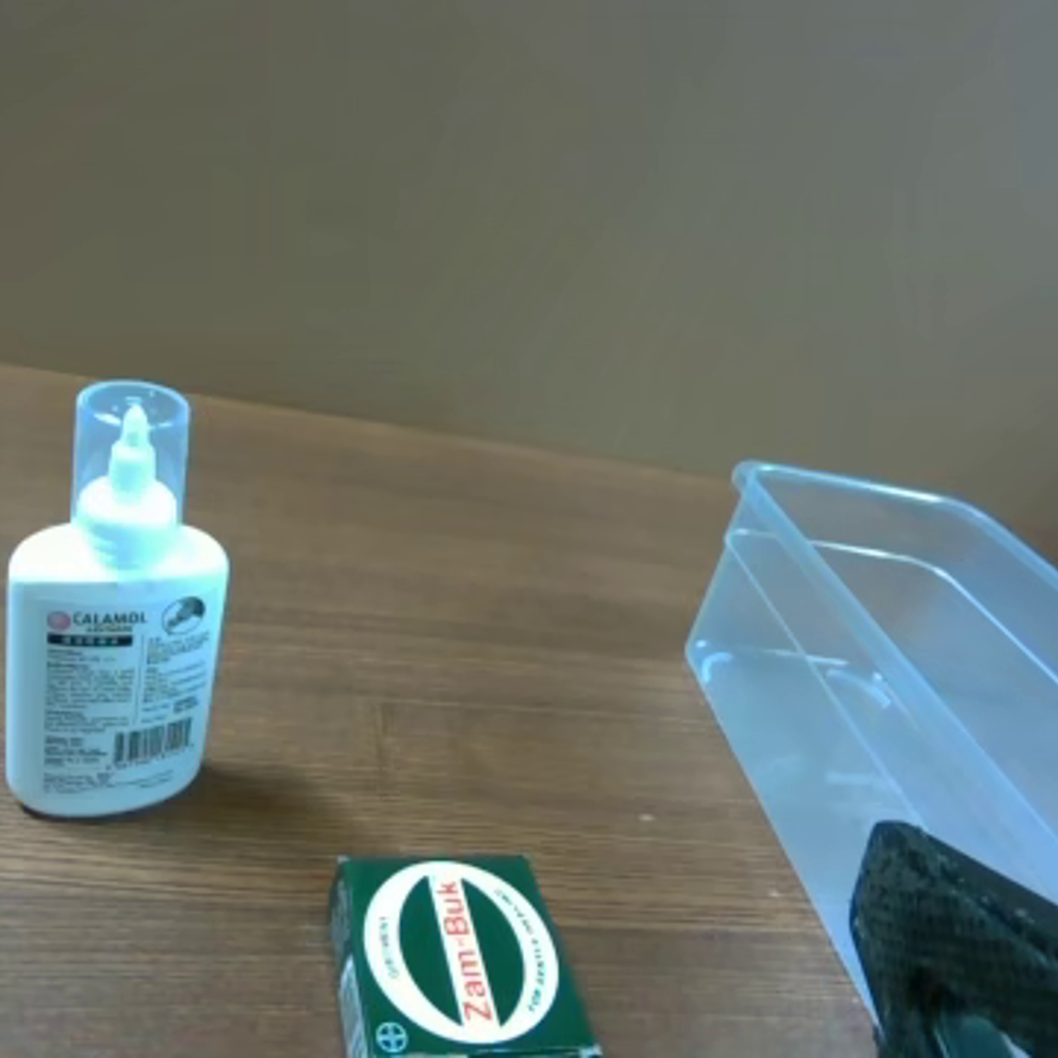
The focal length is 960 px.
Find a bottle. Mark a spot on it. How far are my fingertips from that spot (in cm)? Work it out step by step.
Where the fingertips would meet: at (391, 869), depth ≈ 9.5 cm
Bottle: at (116, 574), depth ≈ 26.2 cm
Forward = object depth - fingertip depth = 26.2 - 9.5 = 16.7 cm
Right of the fingertips ≈ -7.7 cm
Down from the fingertips ≈ -2.2 cm
Straight-line distance = sqrt(forward^2 + right^2 + down^2) = sqrt(16.7^2 + (-7.7)^2 + (-2.2)^2) = 18.5 cm
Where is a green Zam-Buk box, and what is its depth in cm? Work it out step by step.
Position in the image: (448, 953)
Opposite edges: (336, 956), (559, 956)
Span in pixels = 559 - 336 = 223 px
Real span ≈ 6.3 cm
Depth = focal length * real span / span in pixels = 960 * 6.3 / 223 = 27.1 cm
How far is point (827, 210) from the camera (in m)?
0.588
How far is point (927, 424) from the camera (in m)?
0.675
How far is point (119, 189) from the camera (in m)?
0.545
